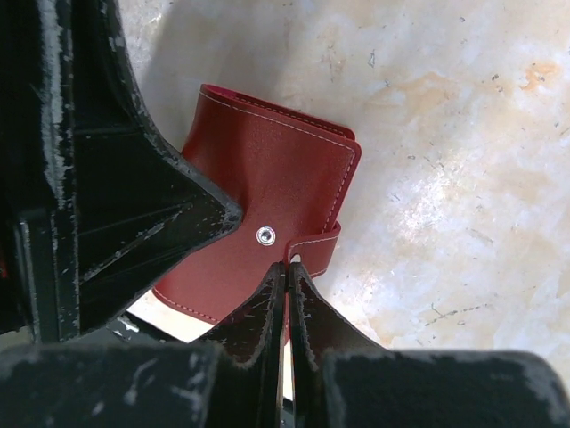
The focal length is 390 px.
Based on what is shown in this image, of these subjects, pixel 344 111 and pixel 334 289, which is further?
pixel 334 289

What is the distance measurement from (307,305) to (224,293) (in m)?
0.08

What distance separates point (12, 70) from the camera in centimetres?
6.7

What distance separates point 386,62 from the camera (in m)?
0.17

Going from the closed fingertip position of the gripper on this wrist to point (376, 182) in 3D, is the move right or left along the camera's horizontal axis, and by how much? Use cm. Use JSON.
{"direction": "right", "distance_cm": 4.2}

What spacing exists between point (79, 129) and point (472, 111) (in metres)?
0.16

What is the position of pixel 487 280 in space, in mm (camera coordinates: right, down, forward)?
(102, 33, 189)

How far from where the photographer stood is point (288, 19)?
0.17m

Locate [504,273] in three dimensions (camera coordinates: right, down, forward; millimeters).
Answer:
(110, 30, 187)

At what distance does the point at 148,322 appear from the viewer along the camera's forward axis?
8.64 inches

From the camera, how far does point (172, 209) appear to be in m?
0.13

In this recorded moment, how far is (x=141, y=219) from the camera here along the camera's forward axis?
4.65 inches

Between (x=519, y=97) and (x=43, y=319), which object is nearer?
(x=43, y=319)

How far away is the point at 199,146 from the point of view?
0.534 ft

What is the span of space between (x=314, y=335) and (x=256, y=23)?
0.470 feet

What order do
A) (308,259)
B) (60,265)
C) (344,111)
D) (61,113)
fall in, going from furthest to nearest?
(344,111)
(308,259)
(60,265)
(61,113)

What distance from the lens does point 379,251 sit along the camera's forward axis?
0.630 feet

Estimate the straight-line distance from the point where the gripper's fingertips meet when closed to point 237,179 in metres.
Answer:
0.04

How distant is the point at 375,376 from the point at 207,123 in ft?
0.47

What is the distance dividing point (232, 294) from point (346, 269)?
0.196ft

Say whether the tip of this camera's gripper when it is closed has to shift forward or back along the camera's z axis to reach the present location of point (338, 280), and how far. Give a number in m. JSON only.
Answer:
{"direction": "forward", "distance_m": 0.050}

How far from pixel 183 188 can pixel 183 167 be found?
0.01 metres

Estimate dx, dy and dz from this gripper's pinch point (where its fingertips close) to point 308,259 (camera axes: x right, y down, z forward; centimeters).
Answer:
(0.8, -0.3, 0.6)

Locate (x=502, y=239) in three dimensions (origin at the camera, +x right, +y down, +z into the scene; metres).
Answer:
(0.106, 0.012, 0.183)

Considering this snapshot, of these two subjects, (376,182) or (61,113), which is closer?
(61,113)

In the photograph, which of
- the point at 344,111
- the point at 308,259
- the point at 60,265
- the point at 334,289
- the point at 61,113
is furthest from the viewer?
the point at 334,289

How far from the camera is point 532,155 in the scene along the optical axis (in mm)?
171
